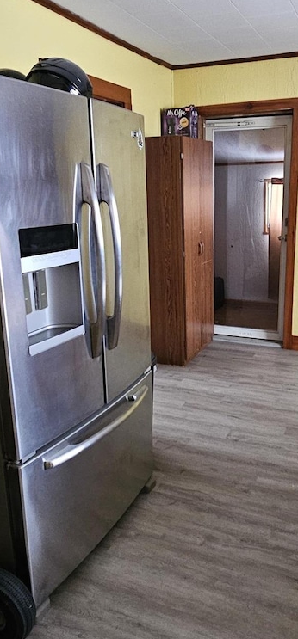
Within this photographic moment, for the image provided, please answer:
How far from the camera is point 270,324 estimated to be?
515cm

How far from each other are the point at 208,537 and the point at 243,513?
23 cm

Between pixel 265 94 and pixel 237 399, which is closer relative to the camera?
pixel 237 399

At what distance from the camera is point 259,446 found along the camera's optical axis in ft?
9.46

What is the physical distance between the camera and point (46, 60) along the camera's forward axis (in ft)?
6.03

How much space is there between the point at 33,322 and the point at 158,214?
8.26 ft

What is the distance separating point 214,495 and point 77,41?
9.76ft

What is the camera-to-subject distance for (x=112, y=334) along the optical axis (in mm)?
1995

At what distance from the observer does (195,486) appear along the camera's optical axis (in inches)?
100

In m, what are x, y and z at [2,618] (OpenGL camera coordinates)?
(-0.49, -1.00, -1.69)

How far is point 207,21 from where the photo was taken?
3317mm

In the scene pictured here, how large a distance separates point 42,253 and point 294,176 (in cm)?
340

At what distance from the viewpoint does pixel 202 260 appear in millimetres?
4471

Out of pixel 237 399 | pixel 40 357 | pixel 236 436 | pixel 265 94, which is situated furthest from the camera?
pixel 265 94

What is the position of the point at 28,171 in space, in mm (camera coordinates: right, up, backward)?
(-357, 447, -1498)

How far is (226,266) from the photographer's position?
5391 millimetres

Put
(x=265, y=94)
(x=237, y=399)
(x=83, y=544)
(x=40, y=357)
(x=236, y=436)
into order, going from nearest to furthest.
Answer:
(x=40, y=357) → (x=83, y=544) → (x=236, y=436) → (x=237, y=399) → (x=265, y=94)

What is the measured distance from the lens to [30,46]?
9.45 ft

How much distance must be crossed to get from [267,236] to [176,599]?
3.80 metres

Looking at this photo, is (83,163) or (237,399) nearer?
(83,163)

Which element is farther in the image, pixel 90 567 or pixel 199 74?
pixel 199 74

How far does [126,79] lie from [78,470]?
3.21 m

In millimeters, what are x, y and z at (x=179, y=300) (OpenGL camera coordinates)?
(268, 164, -4138)
